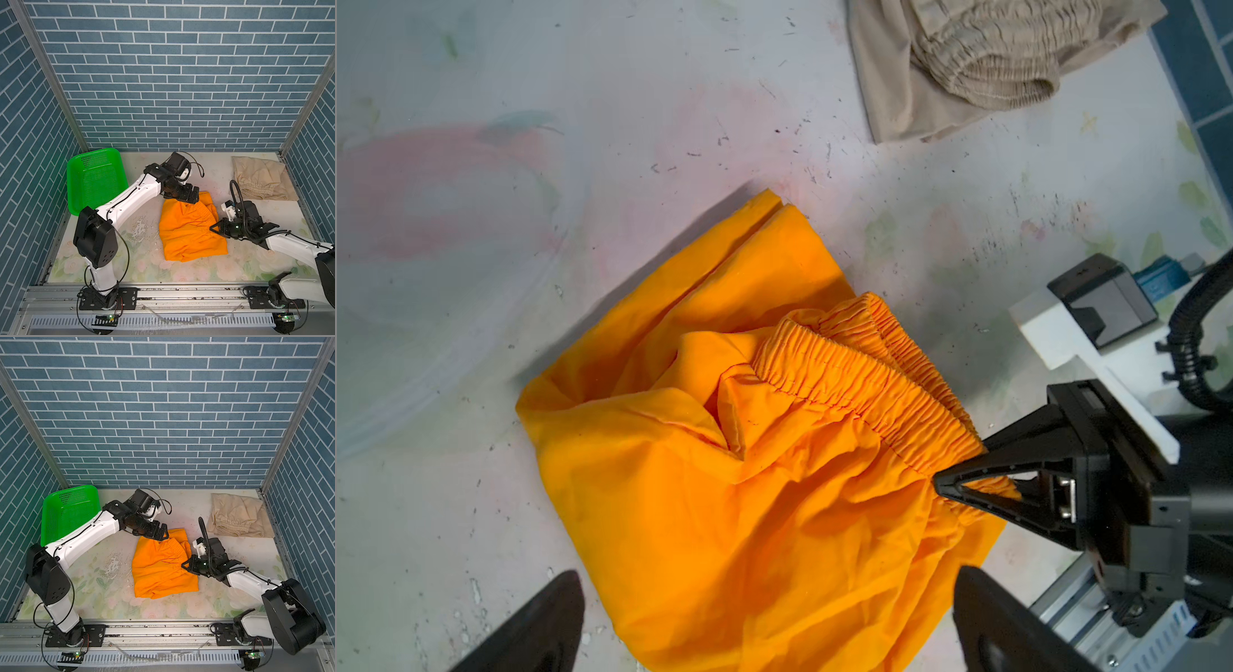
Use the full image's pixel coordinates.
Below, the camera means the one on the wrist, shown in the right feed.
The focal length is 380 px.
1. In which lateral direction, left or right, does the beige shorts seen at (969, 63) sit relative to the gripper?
right
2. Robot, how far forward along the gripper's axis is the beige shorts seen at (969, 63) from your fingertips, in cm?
30.3
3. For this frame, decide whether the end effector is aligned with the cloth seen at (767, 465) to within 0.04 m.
No.
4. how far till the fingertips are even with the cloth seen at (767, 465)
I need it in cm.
13.2
